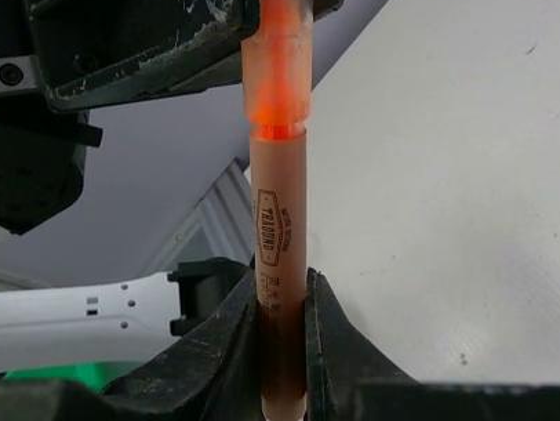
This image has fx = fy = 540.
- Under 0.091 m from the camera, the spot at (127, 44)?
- No.
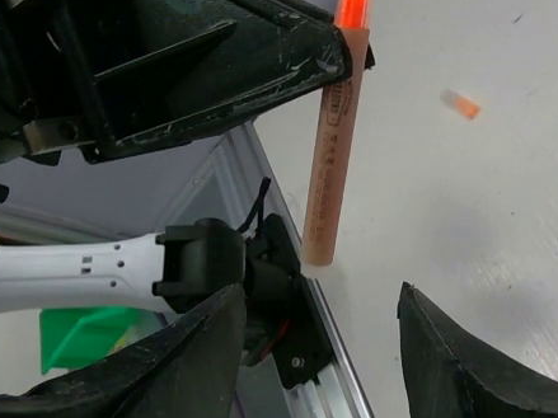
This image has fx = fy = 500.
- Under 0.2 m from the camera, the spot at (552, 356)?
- No.
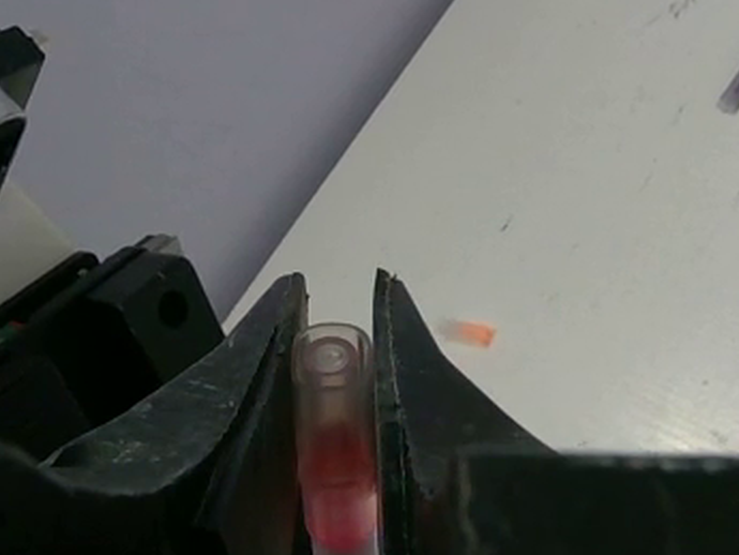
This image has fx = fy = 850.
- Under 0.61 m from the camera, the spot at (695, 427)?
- Yes.
